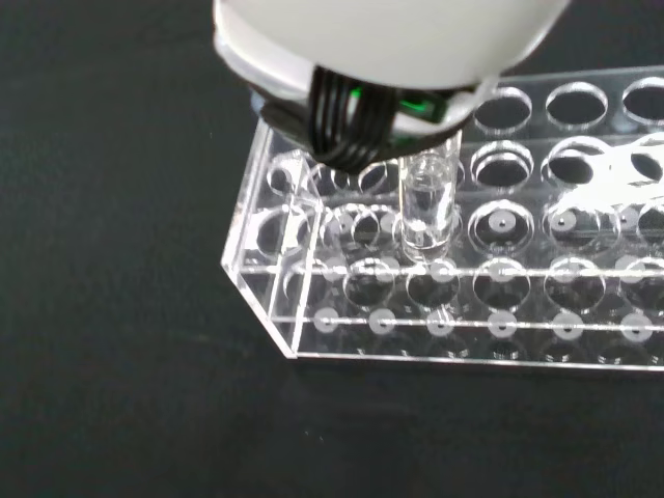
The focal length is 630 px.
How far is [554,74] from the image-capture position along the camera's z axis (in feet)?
1.029

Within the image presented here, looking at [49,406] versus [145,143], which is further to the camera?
[145,143]

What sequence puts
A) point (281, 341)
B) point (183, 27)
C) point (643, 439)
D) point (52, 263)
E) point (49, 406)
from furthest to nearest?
point (183, 27) > point (52, 263) > point (49, 406) > point (281, 341) > point (643, 439)

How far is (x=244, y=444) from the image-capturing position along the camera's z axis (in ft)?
0.834

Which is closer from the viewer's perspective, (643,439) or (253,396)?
(643,439)

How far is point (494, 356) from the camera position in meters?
0.249

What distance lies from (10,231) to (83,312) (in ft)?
0.257

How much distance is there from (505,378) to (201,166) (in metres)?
0.193

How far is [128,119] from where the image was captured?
0.375 m

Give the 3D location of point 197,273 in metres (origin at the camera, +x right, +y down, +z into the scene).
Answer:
(-0.066, 0.011, 0.304)

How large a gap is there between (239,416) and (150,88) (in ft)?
0.721

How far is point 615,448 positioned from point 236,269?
0.147 metres

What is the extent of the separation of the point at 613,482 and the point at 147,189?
10.10 inches

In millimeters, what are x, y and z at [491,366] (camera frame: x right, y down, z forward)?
(61, 46, 248)

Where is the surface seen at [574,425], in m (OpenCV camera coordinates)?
(0.086, 0.064, 0.231)

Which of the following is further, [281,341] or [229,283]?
[229,283]

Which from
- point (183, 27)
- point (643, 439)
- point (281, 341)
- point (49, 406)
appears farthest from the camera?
point (183, 27)

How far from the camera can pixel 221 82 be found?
14.76 inches

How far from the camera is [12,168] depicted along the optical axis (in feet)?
1.224

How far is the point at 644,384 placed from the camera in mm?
233

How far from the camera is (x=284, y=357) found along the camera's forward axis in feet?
0.885

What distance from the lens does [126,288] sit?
1.012ft

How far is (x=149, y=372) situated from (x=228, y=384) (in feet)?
0.125
